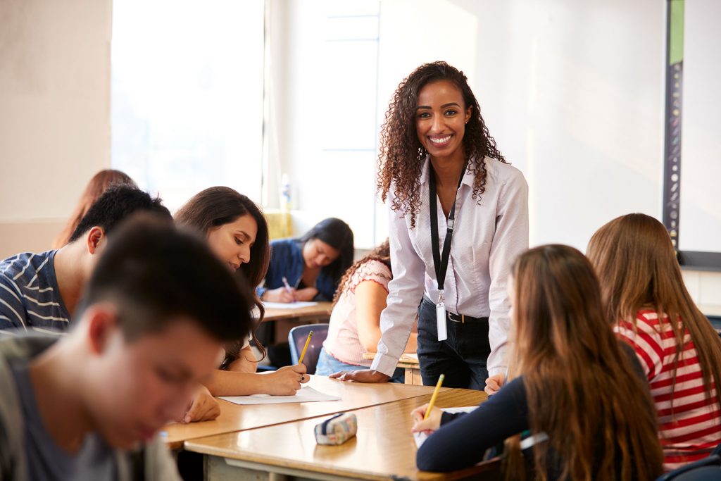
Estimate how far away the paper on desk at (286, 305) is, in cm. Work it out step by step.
Endpoints: (262, 304), (316, 304)
Physical size ≈ 33.9 cm
Size in the image = 316 − 262 = 54 px
Focal length ≈ 840 px
Depth = focal length × physical size / size in the image = 840 × 33.9 / 54 = 527.3 cm
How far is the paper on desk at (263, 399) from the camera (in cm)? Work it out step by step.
Endpoints: (221, 399), (327, 393)
Physical size ≈ 32.4 cm
Size in the image = √((327 − 221)² + (399 − 393)²) = 106 px
Depth = focal length × physical size / size in the image = 840 × 32.4 / 106 = 256.8 cm
